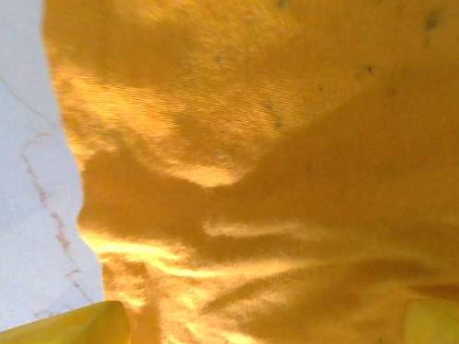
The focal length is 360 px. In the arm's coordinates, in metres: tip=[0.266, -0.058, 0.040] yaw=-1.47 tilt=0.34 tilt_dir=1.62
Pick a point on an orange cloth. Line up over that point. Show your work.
Orange cloth: at (311, 144)
Where the gripper would land: (288, 265)
Error right in the picture ≈ 0.005 m
Error up in the picture ≈ 0.041 m
Picture right, in the arm's axes = (cos(yaw), sin(yaw)) = (cos(-1.47), sin(-1.47)) = (0.101, -0.995)
Picture up, in the arm's axes = (-sin(yaw), cos(yaw)) = (0.995, 0.101)
Move = error right · picture right + error up · picture up = 0.005 · (0.101, -0.995) + 0.041 · (0.995, 0.101) = (0.041, -0.001) m
New position = tip + move = (0.266, -0.058) + (0.041, -0.001) = (0.307, -0.059) m
Length of the move = √(0.041² + (-0.001)²) = 0.041 m
Lined up before moving (within 0.02 m)? 0.041 ≥ 0.02, so no
